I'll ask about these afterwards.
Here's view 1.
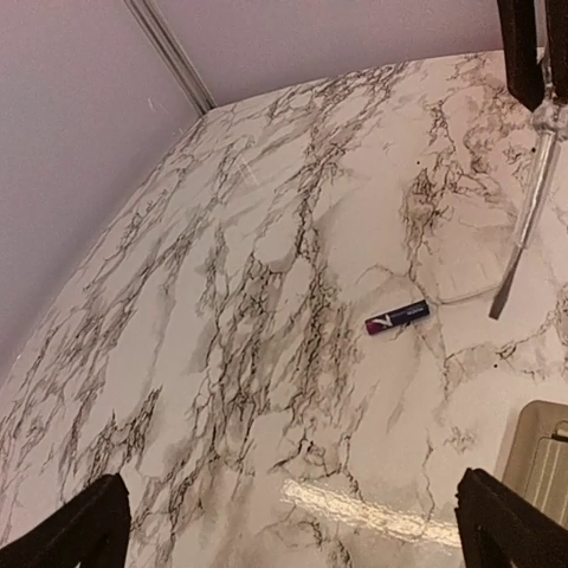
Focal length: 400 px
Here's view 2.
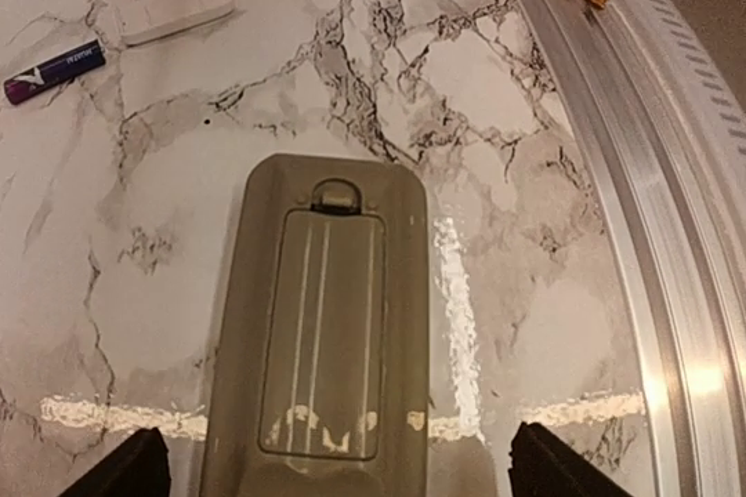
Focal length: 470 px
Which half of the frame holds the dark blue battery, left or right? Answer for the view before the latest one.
right

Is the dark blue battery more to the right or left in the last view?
left

